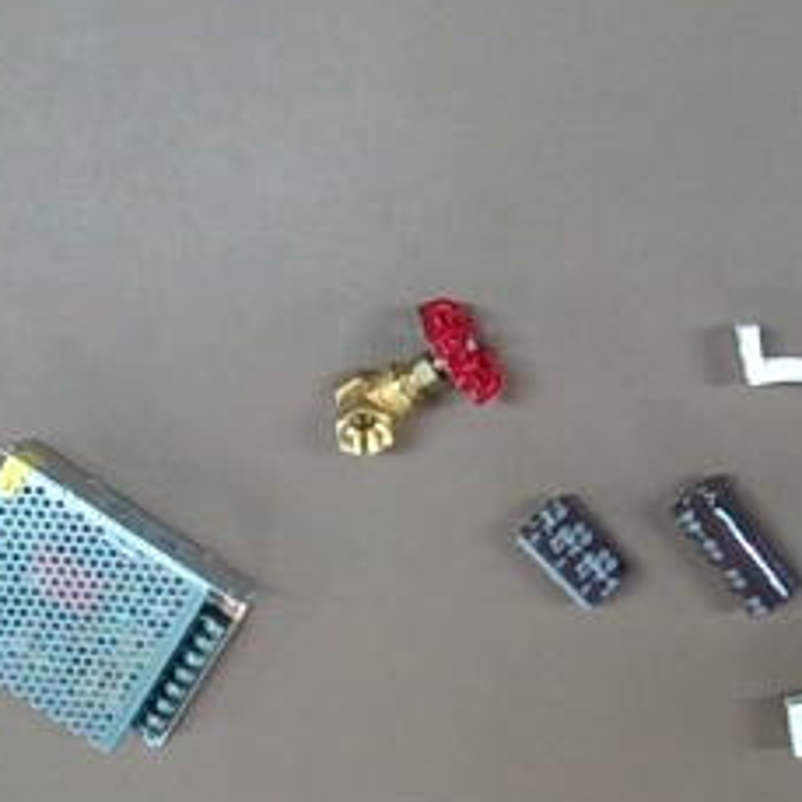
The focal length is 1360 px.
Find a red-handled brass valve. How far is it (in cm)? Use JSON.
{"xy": [376, 397], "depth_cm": 59.9}
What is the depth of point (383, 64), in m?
0.60
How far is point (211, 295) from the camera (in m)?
0.63
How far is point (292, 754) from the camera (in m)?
0.67
